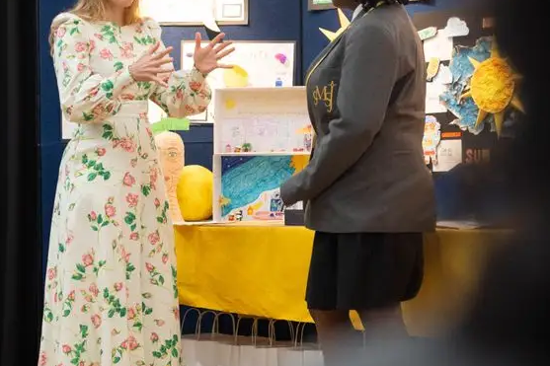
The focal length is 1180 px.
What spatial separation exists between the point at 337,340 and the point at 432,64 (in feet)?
4.55

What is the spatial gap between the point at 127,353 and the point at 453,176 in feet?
10.3

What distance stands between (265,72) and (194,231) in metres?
0.86

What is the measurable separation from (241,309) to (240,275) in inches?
4.2

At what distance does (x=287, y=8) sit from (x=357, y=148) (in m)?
1.87

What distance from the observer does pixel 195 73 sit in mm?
3683

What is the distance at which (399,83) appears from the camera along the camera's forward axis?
9.16 ft

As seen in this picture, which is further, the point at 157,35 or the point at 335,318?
the point at 157,35

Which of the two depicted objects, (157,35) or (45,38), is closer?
(157,35)

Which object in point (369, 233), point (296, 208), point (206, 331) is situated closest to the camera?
point (369, 233)

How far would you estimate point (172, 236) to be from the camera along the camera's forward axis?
3657 millimetres

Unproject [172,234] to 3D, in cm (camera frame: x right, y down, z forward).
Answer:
(-32, 16, 365)

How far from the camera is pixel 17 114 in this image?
16.4 feet

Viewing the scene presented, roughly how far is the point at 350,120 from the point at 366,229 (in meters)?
0.25

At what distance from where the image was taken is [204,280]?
12.6 feet

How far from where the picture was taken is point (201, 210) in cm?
394

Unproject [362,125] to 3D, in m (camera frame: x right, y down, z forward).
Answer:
(0.20, -0.13, 2.71)

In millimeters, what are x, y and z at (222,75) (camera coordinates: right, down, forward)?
(-199, -409, 4469)

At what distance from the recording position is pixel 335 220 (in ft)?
9.00

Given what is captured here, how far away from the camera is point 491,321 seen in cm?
35

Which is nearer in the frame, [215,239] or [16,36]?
[215,239]

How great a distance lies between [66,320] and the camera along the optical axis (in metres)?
3.49

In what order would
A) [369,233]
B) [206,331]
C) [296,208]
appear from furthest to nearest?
[206,331]
[296,208]
[369,233]
